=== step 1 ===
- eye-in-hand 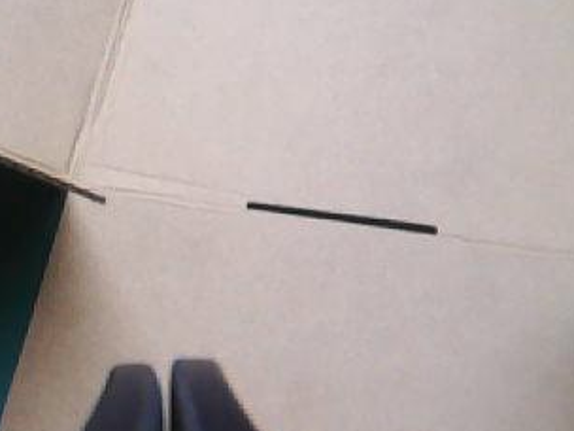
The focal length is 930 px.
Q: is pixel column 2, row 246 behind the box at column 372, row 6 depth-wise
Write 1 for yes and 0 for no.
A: 0
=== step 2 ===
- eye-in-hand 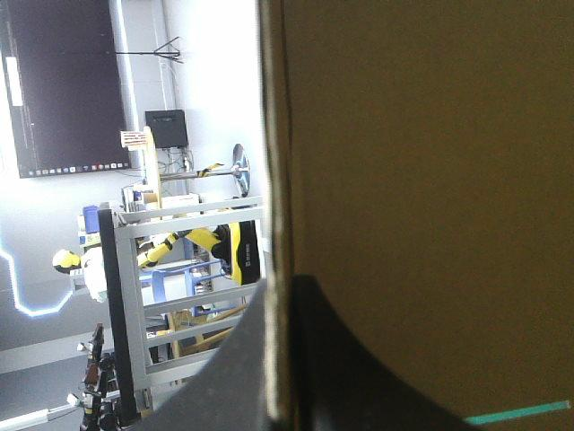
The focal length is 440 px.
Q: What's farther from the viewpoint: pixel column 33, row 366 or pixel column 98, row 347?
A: pixel column 33, row 366
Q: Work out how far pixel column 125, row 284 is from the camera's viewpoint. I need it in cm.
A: 190.6
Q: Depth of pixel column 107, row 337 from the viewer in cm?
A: 296.1
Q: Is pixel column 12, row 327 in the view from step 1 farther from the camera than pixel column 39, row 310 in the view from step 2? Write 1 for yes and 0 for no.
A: 0
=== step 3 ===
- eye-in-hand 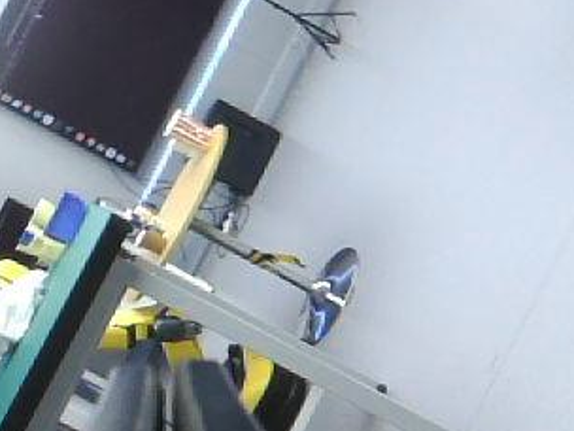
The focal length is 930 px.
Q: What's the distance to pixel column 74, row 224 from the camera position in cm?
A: 303.2
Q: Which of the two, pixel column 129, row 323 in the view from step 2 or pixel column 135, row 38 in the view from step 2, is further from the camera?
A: pixel column 135, row 38 in the view from step 2
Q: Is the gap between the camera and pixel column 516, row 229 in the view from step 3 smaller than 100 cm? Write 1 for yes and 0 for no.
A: 0
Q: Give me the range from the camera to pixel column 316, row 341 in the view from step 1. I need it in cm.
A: 27.6
